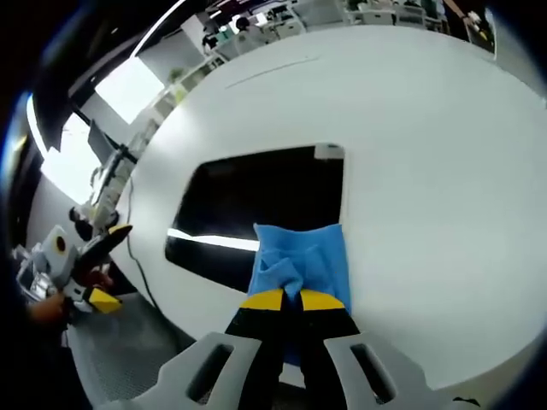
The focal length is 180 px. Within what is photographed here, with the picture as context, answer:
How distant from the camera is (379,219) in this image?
0.133 metres

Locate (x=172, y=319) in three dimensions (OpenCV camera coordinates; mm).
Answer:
(-142, 141, 167)

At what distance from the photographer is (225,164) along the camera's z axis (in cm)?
23.7

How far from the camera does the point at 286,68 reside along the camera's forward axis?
1.155 ft

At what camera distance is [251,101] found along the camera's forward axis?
31.6 centimetres

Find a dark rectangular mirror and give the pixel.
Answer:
(256, 212)

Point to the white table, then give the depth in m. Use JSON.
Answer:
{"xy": [426, 171], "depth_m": 0.129}

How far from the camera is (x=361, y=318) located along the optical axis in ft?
0.347

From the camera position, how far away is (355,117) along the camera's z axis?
191 millimetres

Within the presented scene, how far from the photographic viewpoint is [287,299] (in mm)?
101

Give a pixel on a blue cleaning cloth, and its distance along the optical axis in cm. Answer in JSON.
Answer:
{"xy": [302, 261], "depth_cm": 11.5}

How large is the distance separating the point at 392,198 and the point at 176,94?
4.124m

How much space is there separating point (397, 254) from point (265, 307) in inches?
4.07

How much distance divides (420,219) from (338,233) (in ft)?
0.241

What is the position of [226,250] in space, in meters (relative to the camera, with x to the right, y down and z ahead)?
(-0.057, 0.042, 0.173)

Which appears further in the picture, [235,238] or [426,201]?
[235,238]

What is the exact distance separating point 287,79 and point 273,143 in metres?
0.211

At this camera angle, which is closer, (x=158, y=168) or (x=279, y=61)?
(x=158, y=168)

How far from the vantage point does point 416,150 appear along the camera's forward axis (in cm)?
14.1

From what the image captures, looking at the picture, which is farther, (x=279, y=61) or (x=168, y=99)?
(x=168, y=99)
